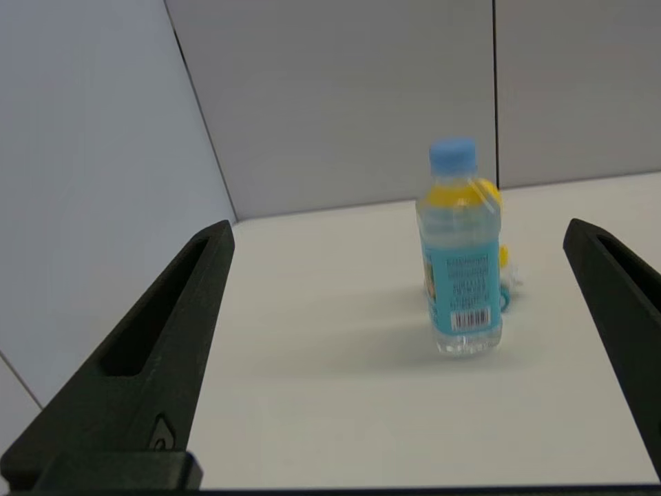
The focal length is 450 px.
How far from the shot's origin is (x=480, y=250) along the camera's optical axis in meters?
0.318

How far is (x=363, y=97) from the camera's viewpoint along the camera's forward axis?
60.3 cm

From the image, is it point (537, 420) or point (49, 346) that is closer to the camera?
point (537, 420)

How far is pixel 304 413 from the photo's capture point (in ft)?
1.165

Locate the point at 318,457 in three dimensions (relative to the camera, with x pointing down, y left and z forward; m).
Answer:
(0.150, 0.008, 0.316)

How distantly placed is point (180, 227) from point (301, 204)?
196mm

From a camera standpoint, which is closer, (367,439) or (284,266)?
(367,439)

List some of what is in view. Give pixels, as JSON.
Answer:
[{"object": "soda water", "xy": [460, 275]}]

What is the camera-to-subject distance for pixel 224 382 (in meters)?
0.408

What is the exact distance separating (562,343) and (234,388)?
0.937ft

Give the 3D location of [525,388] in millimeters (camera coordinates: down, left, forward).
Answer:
(107, -149, 325)

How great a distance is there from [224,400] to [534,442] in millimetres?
251

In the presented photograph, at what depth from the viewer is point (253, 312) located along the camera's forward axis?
49.7cm

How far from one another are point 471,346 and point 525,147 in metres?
0.357

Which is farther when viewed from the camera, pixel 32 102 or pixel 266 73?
pixel 266 73

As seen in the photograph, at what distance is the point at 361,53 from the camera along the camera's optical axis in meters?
0.574

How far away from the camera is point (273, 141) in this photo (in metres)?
0.659

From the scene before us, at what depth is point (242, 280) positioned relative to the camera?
565mm
